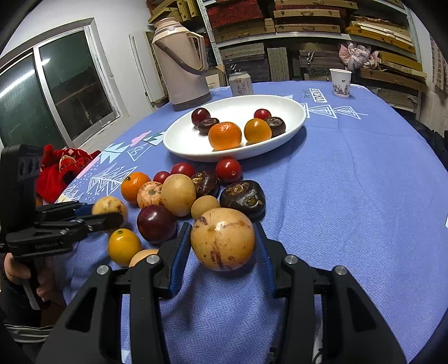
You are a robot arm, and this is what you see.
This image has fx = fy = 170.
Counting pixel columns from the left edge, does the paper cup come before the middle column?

No.

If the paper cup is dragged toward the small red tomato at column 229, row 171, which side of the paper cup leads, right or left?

Left.

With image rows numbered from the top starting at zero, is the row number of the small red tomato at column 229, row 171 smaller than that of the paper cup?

No.

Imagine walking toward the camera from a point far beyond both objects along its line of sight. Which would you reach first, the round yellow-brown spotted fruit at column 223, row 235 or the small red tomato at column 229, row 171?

The small red tomato.

